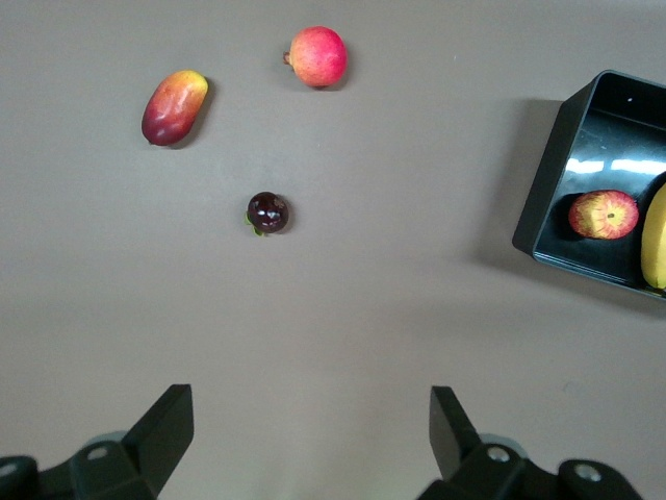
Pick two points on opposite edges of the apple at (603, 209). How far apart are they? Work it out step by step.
Physical span ≈ 6.5 cm
Edges: (603, 190), (603, 239)
Span in pixels = 239 − 190 = 49 px
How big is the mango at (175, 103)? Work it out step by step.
Physical span ≈ 11.9 cm
Edges: (155, 144), (192, 69)
Span in pixels = √((192 − 155)² + (144 − 69)²) = 84 px
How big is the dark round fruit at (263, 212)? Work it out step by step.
Physical span ≈ 6.0 cm
Edges: (247, 212), (288, 212)
Span in pixels = 288 − 247 = 41 px
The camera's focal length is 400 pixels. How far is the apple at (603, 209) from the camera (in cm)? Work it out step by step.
Depth = focal length × physical span / span in pixels = 400 × 6.5 / 49 = 53.1 cm
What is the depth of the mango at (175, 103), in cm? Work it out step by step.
Depth = focal length × physical span / span in pixels = 400 × 11.9 / 84 = 56.7 cm
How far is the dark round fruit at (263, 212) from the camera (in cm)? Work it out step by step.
Depth = focal length × physical span / span in pixels = 400 × 6.0 / 41 = 58.5 cm
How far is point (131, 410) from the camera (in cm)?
68.6
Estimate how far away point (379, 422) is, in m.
0.657
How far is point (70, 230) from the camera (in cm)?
65.3
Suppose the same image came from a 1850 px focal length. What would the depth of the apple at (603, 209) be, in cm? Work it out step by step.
Depth = focal length × physical span / span in pixels = 1850 × 6.5 / 49 = 245.4 cm
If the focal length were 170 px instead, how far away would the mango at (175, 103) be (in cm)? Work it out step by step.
Depth = focal length × physical span / span in pixels = 170 × 11.9 / 84 = 24.1 cm
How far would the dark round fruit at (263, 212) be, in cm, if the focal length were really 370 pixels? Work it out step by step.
Depth = focal length × physical span / span in pixels = 370 × 6.0 / 41 = 54.1 cm
